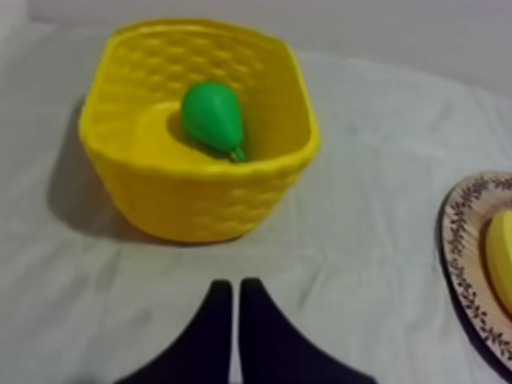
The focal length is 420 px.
Could the robot's hand more easily wrap fully around the pear than around the basket @ (197,202)? Return JSON. Answer: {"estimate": "yes"}
If both were moved onto an empty tray, which would take up less of its surface, the pear or the basket @ (197,202)? Return JSON. Answer: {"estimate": "the pear"}
